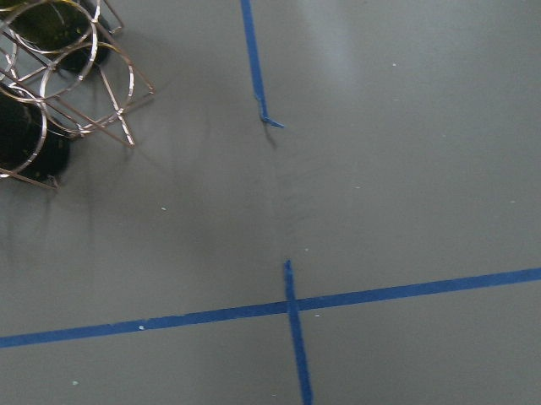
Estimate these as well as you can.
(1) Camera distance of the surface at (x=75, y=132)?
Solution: about 39cm
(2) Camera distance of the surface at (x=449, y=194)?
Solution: about 35cm
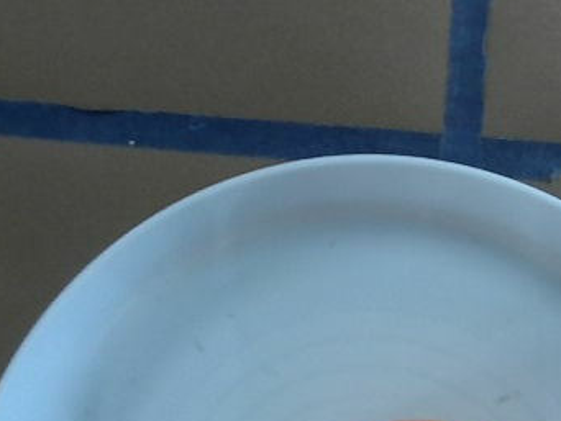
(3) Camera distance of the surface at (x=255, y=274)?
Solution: about 19cm
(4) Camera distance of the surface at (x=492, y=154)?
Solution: about 19cm
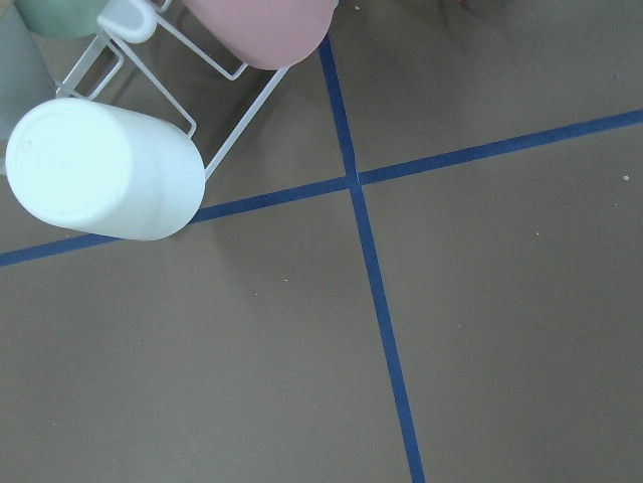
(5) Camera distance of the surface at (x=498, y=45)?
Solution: about 35cm
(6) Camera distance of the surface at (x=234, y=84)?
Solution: about 36cm
